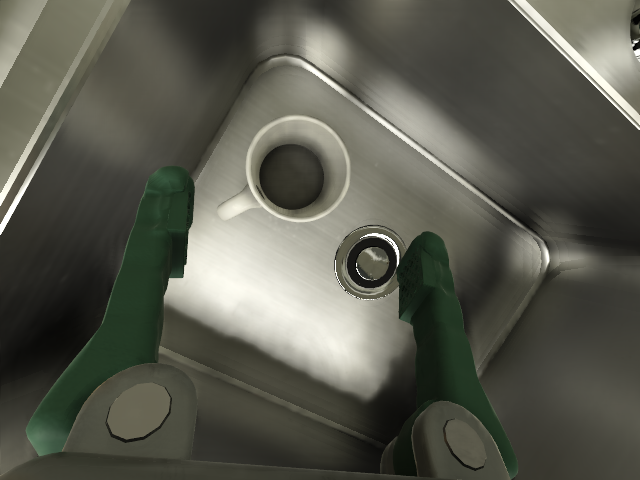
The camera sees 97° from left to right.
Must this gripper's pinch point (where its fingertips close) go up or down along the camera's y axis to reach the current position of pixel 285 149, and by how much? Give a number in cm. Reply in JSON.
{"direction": "up", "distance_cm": 8.7}

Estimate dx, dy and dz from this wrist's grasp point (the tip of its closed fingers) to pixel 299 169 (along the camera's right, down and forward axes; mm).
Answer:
(-15, -68, 164)

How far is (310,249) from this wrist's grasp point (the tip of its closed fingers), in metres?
0.187

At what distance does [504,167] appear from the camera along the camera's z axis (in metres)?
0.276

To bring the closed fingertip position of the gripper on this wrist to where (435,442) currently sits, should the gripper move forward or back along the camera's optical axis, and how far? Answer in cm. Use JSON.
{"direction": "back", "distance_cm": 7.7}

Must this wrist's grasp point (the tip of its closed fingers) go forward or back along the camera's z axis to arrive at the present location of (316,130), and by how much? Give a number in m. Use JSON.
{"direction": "forward", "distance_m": 0.092}

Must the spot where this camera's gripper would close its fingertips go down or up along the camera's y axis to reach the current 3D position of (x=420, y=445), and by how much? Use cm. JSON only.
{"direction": "down", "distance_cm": 5.0}

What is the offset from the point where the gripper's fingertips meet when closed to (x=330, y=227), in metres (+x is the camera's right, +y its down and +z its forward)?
(0.018, -0.008, 0.186)

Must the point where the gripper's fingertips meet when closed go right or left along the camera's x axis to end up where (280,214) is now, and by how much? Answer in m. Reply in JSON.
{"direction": "left", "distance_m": 0.024}

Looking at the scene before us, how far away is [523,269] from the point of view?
37.3 centimetres

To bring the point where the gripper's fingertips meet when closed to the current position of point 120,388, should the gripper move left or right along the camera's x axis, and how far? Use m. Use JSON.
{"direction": "left", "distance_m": 0.029}

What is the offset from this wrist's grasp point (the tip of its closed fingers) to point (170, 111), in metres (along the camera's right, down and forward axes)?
(-0.095, -0.081, 0.057)

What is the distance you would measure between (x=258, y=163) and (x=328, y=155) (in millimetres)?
65

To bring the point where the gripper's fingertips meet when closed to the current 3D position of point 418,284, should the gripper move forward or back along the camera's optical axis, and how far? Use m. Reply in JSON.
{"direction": "back", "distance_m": 0.026}

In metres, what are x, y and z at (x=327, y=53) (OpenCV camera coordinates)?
(0.007, -0.173, 0.263)

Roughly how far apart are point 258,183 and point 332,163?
0.072m

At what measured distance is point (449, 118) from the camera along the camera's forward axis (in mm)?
254

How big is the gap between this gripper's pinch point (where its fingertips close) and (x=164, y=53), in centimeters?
12.6

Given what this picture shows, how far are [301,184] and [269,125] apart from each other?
102 millimetres

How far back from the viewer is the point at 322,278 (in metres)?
0.329
